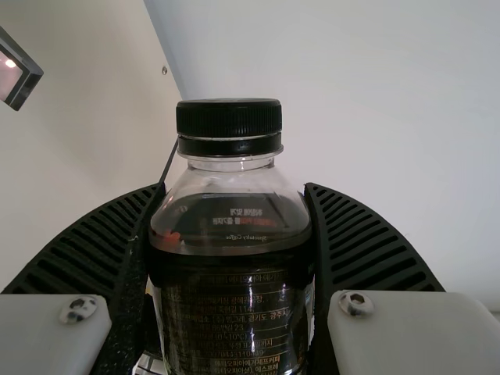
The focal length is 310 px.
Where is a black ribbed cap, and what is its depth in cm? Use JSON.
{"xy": [242, 117], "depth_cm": 9.6}
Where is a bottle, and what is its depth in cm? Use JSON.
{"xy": [230, 254], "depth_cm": 8.8}
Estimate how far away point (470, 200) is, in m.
0.718
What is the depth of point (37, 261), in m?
0.081
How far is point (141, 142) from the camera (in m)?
0.561
